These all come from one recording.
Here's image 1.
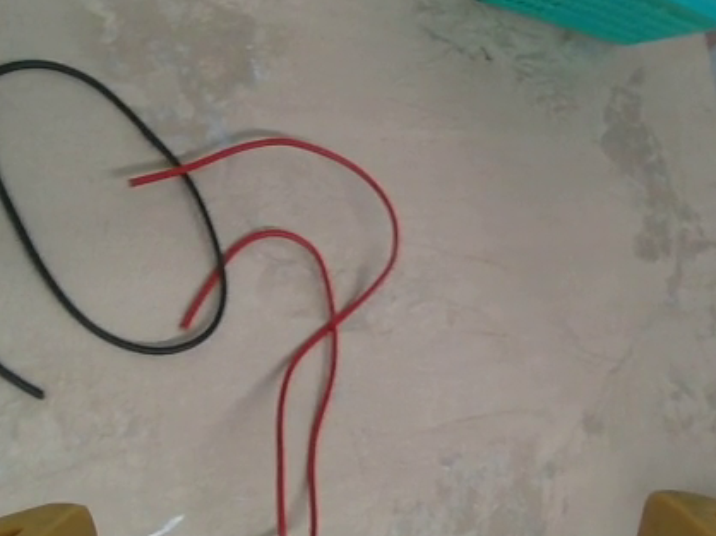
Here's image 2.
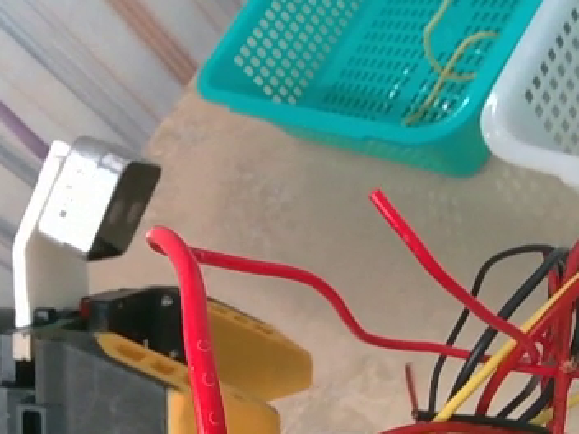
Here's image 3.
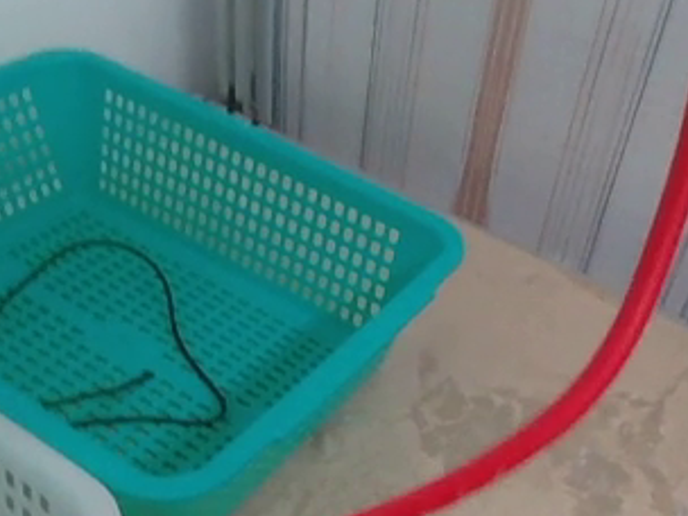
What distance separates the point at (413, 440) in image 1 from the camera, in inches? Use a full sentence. The distance from the camera to the point at (413, 440) in image 1 is 13.5 inches.
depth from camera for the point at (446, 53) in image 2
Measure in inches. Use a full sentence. The point at (446, 53) in image 2 has a depth from the camera of 23.0 inches.
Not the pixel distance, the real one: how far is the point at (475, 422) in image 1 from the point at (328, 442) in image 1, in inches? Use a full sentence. The direct distance between the point at (475, 422) in image 1 and the point at (328, 442) in image 1 works out to 4.0 inches.
